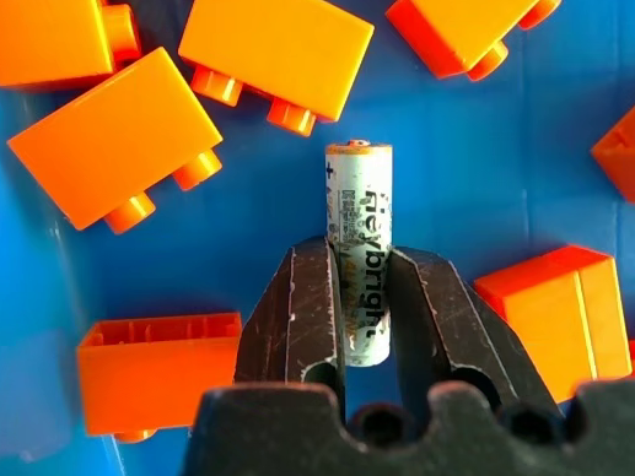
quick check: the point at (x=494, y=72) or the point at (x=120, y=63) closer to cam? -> point at (x=120, y=63)
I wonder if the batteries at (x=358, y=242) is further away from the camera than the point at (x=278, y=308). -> Yes.
